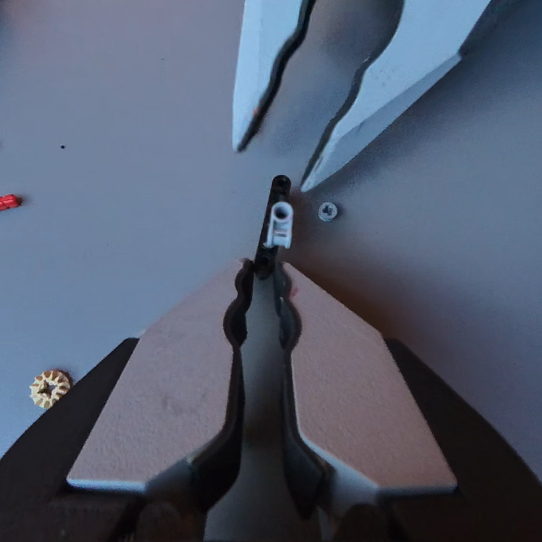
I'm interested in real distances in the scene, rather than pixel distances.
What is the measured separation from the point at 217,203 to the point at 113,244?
44 millimetres

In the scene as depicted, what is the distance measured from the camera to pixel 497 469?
0.212ft

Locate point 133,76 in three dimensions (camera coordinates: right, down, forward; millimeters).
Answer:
(-61, -84, 179)

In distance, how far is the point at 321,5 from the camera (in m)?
0.203

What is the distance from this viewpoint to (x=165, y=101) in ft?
0.580

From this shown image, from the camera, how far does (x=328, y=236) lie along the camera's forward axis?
16.5 cm

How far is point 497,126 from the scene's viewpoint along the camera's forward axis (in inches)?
7.57

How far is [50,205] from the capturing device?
156mm

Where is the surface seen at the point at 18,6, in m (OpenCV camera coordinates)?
(-0.112, -0.116, 0.184)

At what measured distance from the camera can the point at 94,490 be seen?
0.060m

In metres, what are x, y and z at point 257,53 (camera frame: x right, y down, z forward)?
(-0.005, -0.070, 0.135)

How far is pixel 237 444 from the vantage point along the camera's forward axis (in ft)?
0.246

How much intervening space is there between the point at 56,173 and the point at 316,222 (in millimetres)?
107

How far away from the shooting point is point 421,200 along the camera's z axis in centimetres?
17.6
